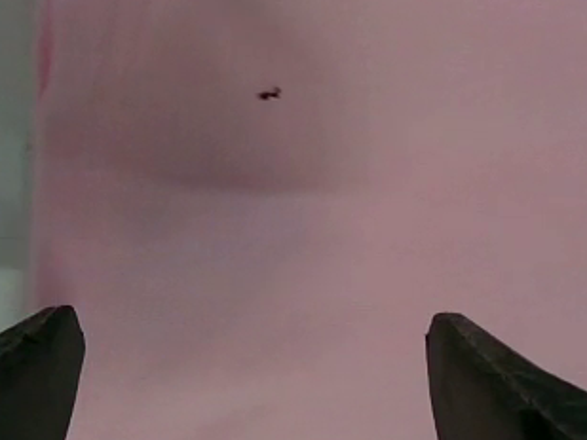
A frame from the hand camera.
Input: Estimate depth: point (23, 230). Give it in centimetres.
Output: Approx. 15.6 cm
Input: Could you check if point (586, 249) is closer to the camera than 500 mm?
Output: Yes
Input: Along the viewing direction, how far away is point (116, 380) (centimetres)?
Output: Approx. 18.2 cm
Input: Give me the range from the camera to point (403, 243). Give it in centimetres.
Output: Approx. 18.8 cm
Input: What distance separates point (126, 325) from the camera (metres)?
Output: Approx. 0.175 m
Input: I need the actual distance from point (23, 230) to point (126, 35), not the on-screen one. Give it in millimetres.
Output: Approx. 47 mm
